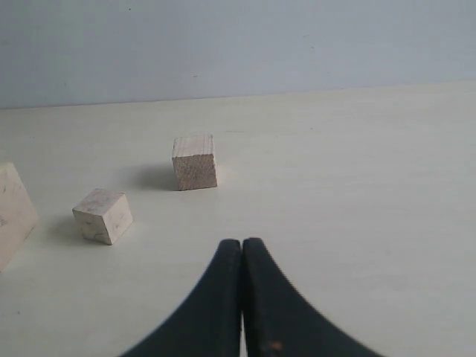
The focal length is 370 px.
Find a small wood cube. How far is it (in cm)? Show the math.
Pixel: (103, 216)
Edge pixels: (83, 235), (125, 196)
Apparent size = √((125 - 83)² + (235 - 196)²) = 57 px
True size ≈ 6.0 cm
Depth = focal length × true size / apparent size = 370 × 6.0 / 57 = 38.9 cm
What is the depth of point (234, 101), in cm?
67.2
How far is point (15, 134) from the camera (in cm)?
63.3
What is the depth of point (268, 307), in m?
0.078
